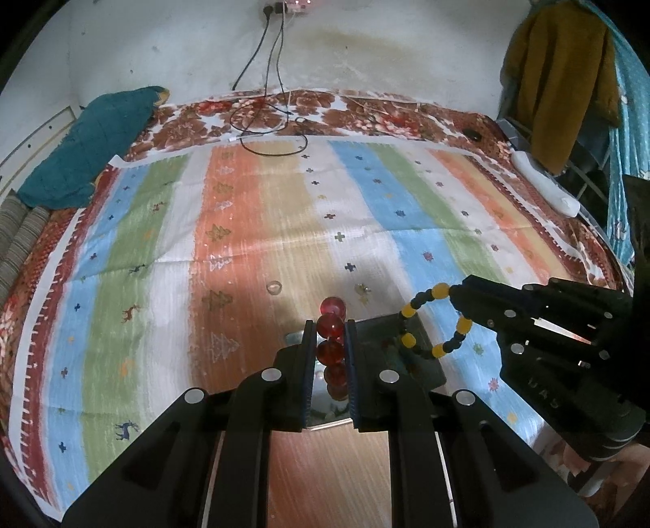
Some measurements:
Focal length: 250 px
Work out how far the surface at 326,184 is from the camera's viewpoint. [millimetres] Leave out the unit. 492
what is distance of the surface at 397,274 to the camera
[millimetres] Leave out the unit. 362
Tell me the distance from the viewpoint to the surface at 202,244. [millimetres] Leave out the unit. 353
Which one is closer to the lens, the surface at 531,351 or the surface at 389,345, in this image? surface at 531,351
Is the surface at 277,407 further back in the scene than the surface at 282,87? Return a boolean. false
The surface at 282,87 and the surface at 326,184: distance? [millimetres] Leave out the unit. 635
